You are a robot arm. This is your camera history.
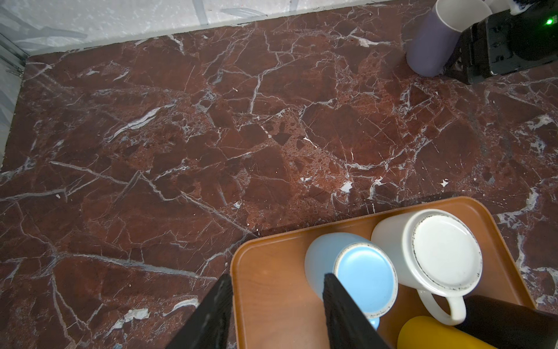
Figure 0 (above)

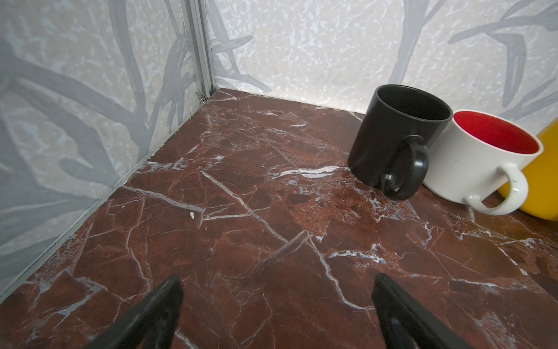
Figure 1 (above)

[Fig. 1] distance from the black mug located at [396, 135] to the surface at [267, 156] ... 16.2 cm
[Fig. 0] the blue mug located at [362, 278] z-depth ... 17.5 cm
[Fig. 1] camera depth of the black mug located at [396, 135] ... 21.0 cm
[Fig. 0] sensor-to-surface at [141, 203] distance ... 30.3 cm
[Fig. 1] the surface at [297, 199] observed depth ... 23.7 cm
